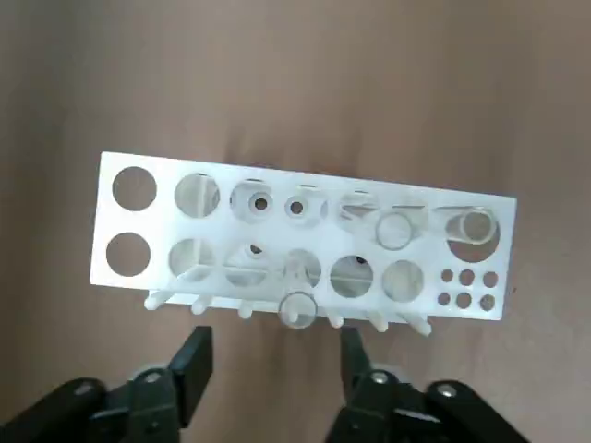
the rack longest dimension: 22.3 centimetres
the rack grip opening: 8.2 centimetres
